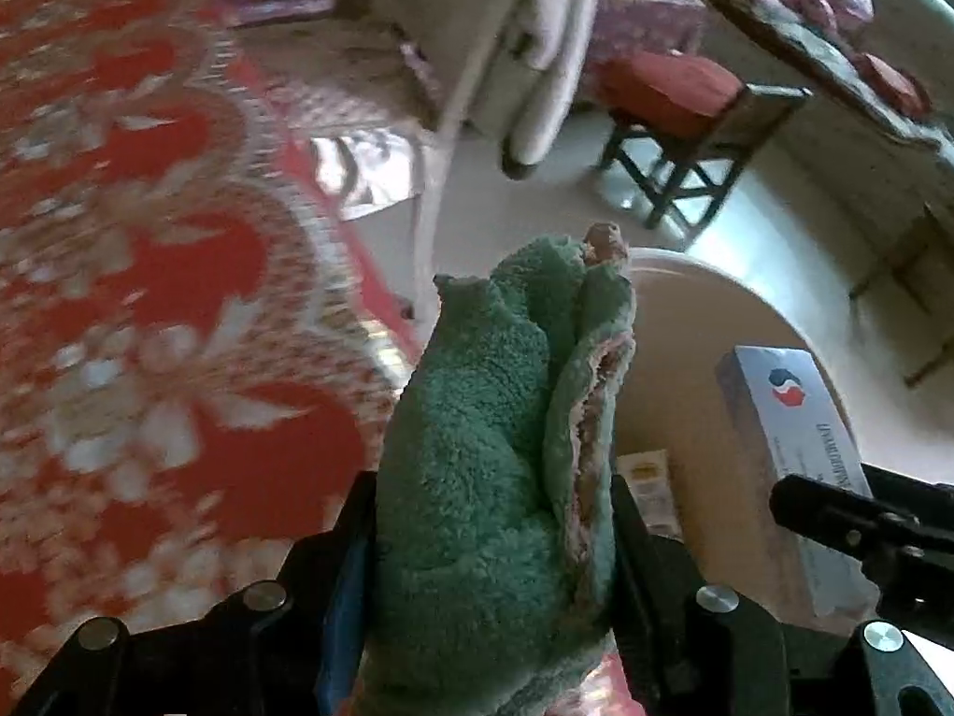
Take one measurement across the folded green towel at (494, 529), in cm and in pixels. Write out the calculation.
Real span ≈ 4.2 cm
Opposite edges: (374, 514), (614, 544)
Apparent span = sqrt((614 - 374)^2 + (544 - 514)^2) = 242 px
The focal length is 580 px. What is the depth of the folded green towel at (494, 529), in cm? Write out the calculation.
Depth = focal length * real span / apparent span = 580 * 4.2 / 242 = 10.1 cm
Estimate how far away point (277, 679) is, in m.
0.064
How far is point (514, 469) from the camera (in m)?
0.099
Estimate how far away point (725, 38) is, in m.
1.914
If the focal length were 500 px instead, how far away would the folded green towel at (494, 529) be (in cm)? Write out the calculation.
Depth = focal length * real span / apparent span = 500 * 4.2 / 242 = 8.7 cm
